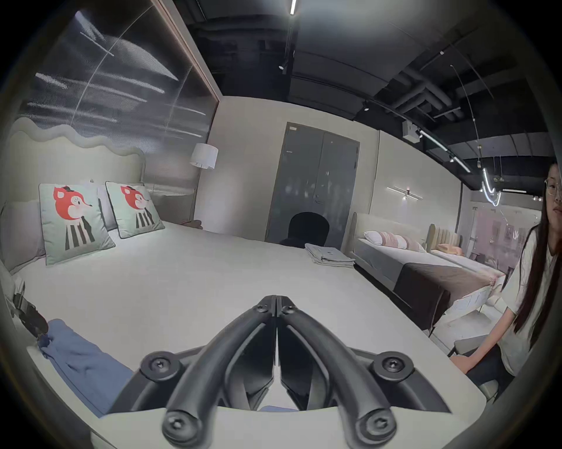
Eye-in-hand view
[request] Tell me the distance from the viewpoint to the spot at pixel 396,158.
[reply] 2817 mm
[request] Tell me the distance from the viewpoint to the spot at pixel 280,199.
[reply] 2864 mm
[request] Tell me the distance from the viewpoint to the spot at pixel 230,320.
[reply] 401 mm
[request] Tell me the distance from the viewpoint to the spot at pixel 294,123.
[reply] 2663 mm
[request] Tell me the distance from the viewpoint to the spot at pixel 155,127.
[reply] 1257 mm
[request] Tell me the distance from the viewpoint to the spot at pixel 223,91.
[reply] 2531 mm
